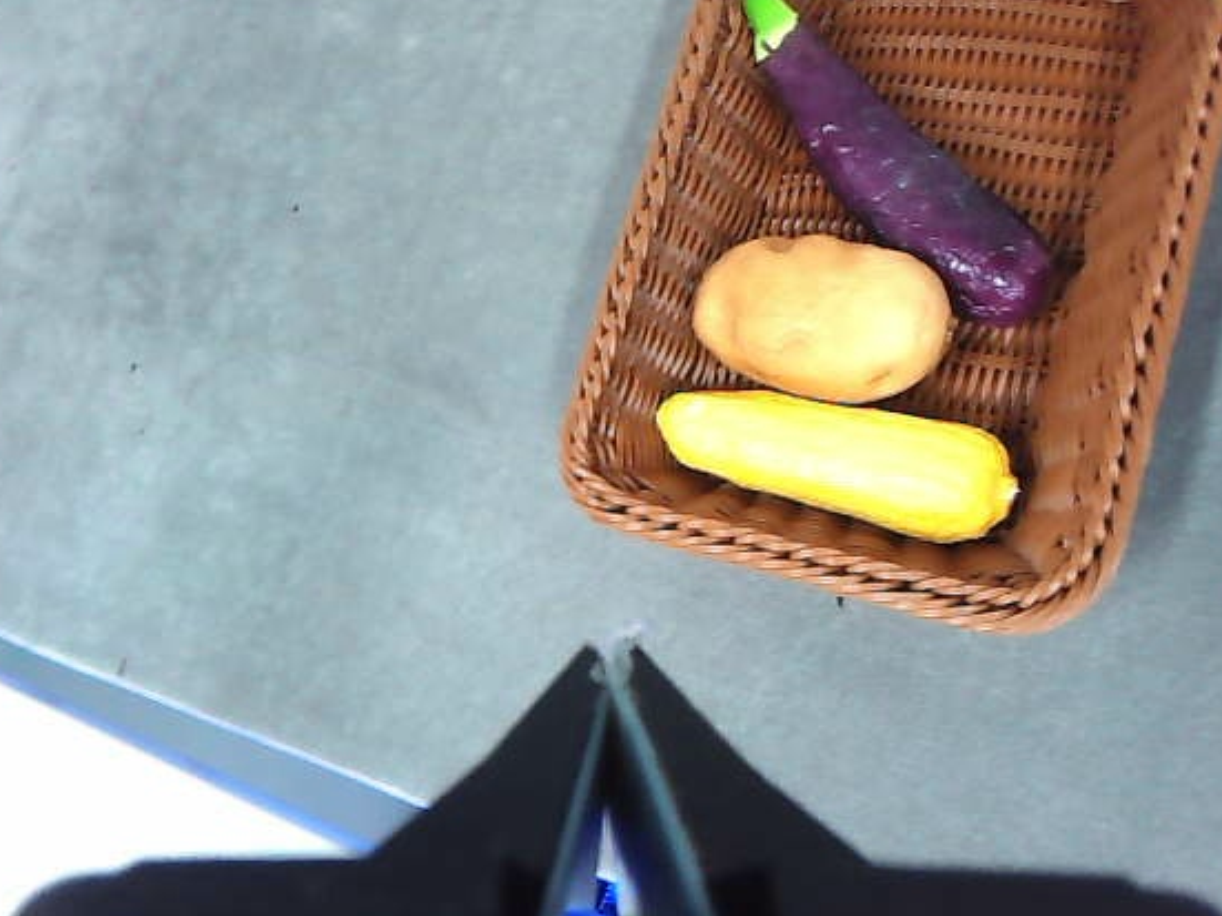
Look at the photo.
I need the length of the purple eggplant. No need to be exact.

I'd say 15 centimetres.

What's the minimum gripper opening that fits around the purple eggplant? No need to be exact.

Maybe 4 centimetres.

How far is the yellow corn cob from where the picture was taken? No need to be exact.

Looks like 35 centimetres.

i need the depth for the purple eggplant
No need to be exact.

37 centimetres from the camera.

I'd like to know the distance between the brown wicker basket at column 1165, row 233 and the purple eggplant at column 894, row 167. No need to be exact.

Roughly 9 centimetres.

